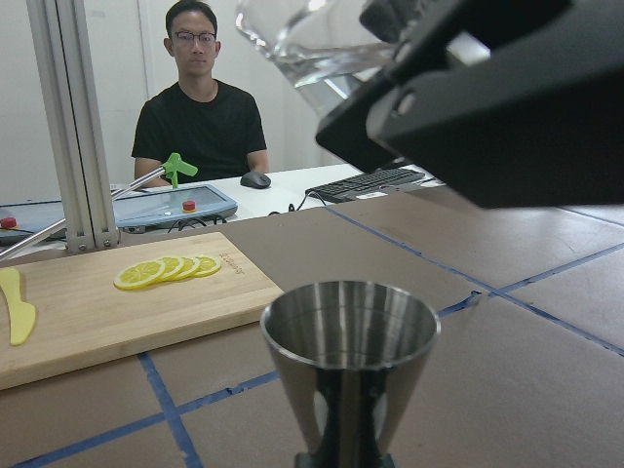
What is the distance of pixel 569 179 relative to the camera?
0.238 ft

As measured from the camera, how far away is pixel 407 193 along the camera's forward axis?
38.06 inches

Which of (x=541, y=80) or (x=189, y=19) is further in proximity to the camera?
(x=189, y=19)

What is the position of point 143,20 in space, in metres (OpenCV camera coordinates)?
(-0.855, -1.093, 2.293)

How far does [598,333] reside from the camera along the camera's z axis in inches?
18.43

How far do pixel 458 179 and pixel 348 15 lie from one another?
0.157 ft

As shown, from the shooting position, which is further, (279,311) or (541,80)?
(279,311)

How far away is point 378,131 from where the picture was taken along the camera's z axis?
0.10 metres

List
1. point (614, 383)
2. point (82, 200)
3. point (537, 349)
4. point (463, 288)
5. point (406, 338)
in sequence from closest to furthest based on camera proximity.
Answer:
point (406, 338) < point (614, 383) < point (537, 349) < point (463, 288) < point (82, 200)

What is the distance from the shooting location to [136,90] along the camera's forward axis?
93.44 inches

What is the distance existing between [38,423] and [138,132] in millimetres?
1500

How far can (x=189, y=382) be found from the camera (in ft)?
1.28

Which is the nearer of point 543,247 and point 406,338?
point 406,338

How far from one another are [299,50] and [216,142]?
5.535ft

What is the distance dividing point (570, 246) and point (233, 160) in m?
1.32

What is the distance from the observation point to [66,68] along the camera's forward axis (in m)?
0.56

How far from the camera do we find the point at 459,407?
366 mm

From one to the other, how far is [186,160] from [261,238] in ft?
3.63

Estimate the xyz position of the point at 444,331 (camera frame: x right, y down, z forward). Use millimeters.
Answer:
(136, 98, 470)

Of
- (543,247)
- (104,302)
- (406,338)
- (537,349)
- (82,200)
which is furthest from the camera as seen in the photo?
(543,247)

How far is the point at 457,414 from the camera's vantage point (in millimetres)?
358

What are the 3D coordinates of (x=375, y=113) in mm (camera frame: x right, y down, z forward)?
(15, -29, 108)

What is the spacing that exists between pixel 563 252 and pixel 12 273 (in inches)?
29.11
